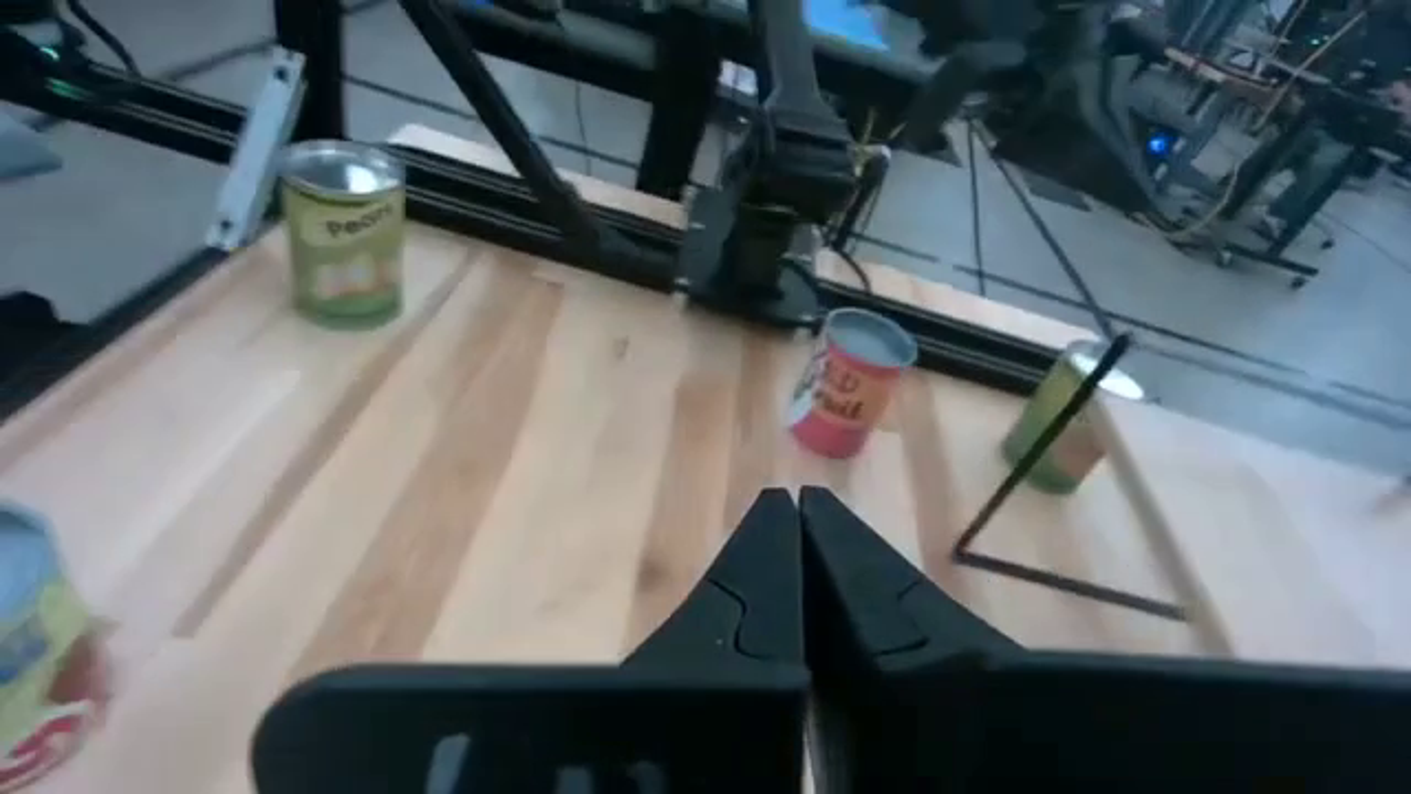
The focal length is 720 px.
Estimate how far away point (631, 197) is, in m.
0.745
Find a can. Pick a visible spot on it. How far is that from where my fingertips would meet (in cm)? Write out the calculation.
Where the fingertips would meet: at (782, 520), depth ≈ 10.9 cm
Can: at (340, 177), depth ≈ 42.7 cm
Ahead = object depth - fingertip depth = 42.7 - 10.9 = 31.8 cm
Right of the fingertips ≈ -23.4 cm
Down from the fingertips ≈ -15.2 cm
Distance = √(ahead² + right² + down²) = √(31.8² + (-23.4)² + (-15.2)²) = 42.3 cm
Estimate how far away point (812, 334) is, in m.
0.629
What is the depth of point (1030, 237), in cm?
363.8
